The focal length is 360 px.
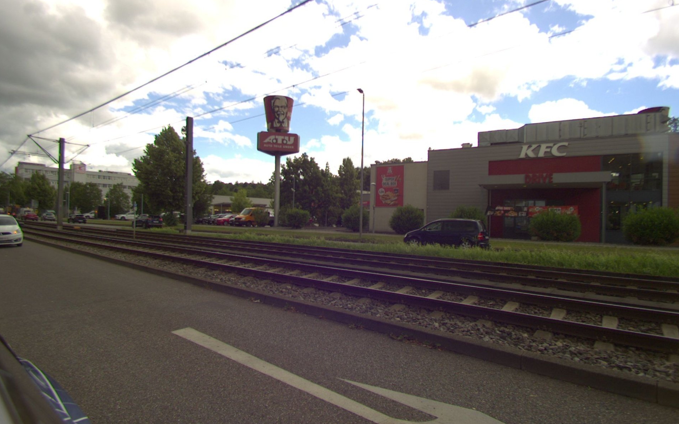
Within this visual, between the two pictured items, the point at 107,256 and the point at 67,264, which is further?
the point at 107,256

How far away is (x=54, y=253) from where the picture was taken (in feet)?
47.0

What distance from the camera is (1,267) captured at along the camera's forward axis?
10.5 m

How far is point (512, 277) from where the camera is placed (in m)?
8.04

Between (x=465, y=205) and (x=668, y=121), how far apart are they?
56.6ft

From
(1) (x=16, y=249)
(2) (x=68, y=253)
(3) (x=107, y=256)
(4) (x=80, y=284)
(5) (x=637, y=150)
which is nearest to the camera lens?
(4) (x=80, y=284)

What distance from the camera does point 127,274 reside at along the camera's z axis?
930cm

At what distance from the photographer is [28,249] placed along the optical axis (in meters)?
16.0

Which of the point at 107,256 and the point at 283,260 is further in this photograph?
the point at 107,256

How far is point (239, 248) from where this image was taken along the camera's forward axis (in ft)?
55.9

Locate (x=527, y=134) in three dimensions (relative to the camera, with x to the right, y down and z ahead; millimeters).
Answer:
(16347, -6507, 31245)

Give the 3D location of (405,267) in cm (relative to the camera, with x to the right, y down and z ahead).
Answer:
(180, 146, 969)

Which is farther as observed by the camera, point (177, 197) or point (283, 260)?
point (177, 197)

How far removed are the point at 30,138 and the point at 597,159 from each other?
43.5 m

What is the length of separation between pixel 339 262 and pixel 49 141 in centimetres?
2955

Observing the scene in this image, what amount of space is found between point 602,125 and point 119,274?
1339 inches

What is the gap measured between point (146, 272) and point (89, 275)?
150 cm

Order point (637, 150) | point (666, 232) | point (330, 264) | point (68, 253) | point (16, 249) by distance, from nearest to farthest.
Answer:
1. point (330, 264)
2. point (68, 253)
3. point (16, 249)
4. point (666, 232)
5. point (637, 150)

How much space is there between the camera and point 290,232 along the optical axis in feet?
110

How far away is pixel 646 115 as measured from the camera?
89.7 ft

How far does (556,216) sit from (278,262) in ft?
63.4

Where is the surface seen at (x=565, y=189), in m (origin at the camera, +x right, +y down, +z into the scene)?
(17.82, -1.72, 28.40)

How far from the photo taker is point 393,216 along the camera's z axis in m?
28.8
